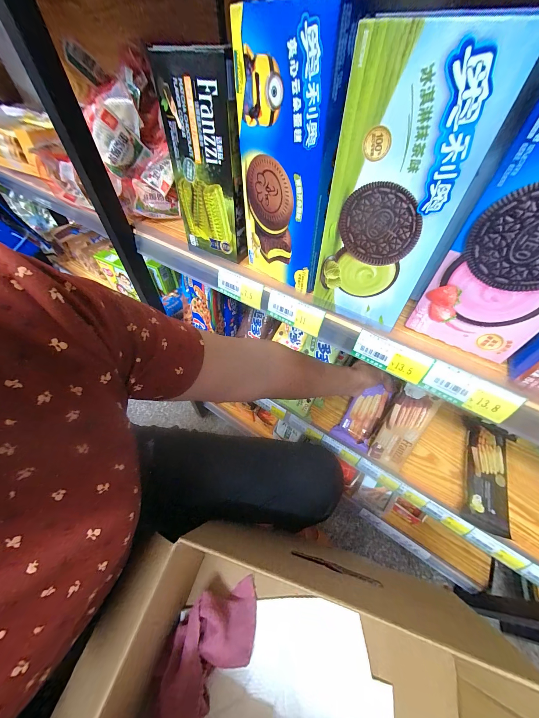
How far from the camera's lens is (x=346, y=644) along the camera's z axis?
1.150 ft

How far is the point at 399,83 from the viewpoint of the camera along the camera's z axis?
0.157 metres

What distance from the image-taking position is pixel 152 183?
0.446 m

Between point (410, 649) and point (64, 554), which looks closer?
point (64, 554)

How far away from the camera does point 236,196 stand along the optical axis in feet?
1.022

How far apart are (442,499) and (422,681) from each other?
0.236m

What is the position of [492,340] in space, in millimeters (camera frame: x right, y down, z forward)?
(217, -18, 249)

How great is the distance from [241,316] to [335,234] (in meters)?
0.350

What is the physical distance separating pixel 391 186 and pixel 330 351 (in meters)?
0.324

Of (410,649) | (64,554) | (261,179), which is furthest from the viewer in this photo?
(410,649)

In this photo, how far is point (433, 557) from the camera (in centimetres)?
62.4

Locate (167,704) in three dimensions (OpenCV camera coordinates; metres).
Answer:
(-0.115, 0.393, 0.291)

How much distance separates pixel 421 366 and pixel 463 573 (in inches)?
25.88

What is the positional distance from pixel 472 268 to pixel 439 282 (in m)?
0.027

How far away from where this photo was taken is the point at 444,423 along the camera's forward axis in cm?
54.1

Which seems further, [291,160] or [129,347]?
[291,160]

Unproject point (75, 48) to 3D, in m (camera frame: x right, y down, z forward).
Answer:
(-0.369, -0.591, 0.489)

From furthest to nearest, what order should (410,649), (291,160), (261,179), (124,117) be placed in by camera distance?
(124,117) → (410,649) → (261,179) → (291,160)

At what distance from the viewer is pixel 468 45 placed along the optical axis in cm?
13.6

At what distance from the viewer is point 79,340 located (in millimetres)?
168

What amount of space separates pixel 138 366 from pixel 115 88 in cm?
54.9

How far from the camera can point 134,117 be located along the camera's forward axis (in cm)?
44.0
